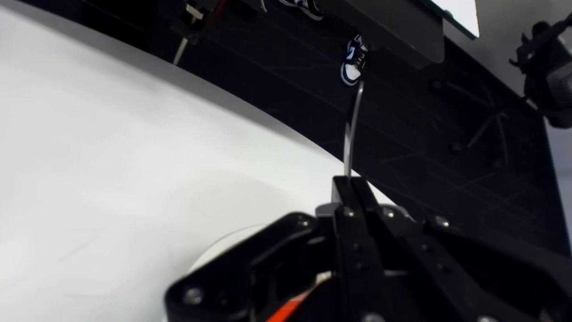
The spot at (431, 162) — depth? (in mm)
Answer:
~1782 mm
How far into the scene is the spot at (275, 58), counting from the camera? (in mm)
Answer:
~1376 mm
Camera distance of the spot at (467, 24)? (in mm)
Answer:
~334 mm
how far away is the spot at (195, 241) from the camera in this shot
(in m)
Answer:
~0.283 m
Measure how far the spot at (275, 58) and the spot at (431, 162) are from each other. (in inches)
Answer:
~40.2 in
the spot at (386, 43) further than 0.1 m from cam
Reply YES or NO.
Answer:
YES
